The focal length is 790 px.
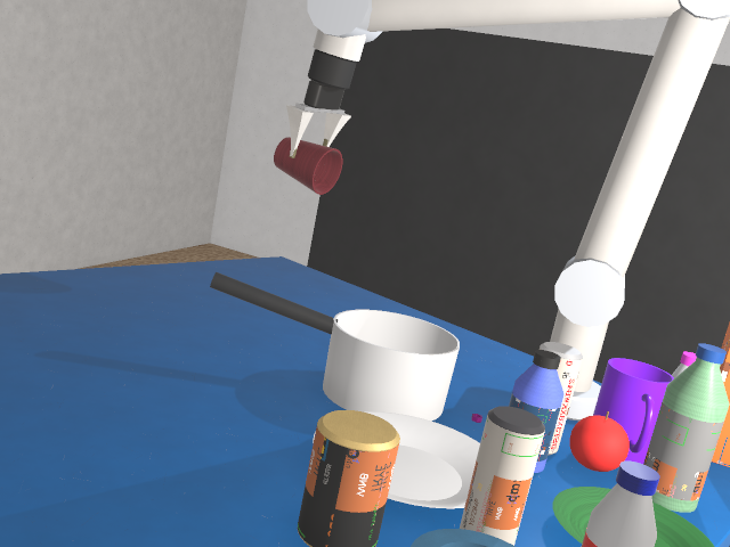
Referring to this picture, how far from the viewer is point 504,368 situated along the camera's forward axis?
128.8 cm

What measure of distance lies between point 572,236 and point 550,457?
22.22 inches

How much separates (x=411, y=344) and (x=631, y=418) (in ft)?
1.021

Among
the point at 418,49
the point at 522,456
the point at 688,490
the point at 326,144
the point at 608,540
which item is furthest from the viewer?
the point at 418,49

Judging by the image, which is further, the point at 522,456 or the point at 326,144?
the point at 326,144

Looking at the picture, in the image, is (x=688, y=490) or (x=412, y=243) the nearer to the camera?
(x=688, y=490)

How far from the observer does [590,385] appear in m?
1.152

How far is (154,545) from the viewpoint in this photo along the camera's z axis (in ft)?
2.145

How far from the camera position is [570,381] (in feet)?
3.146

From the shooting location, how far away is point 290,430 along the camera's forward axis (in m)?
0.913

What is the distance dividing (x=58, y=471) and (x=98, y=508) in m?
0.073

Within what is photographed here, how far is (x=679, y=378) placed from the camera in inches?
35.54

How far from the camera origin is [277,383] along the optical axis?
104.2cm

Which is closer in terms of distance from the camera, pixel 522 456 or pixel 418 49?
pixel 522 456

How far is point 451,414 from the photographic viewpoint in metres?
1.055

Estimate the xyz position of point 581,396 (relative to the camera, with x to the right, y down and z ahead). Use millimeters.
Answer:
(306, 174, 1121)

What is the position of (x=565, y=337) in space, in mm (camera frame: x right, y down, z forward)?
(285, 92, 1127)

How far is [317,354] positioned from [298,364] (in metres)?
0.059

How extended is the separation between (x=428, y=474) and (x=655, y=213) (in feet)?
2.349

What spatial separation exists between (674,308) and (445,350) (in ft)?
1.578

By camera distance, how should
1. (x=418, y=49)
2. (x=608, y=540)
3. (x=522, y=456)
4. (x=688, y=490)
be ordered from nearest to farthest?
(x=608, y=540) < (x=522, y=456) < (x=688, y=490) < (x=418, y=49)

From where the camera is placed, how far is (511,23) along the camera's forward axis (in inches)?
43.26

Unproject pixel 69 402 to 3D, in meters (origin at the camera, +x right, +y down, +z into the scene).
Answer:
(-0.326, 0.143, 0.872)
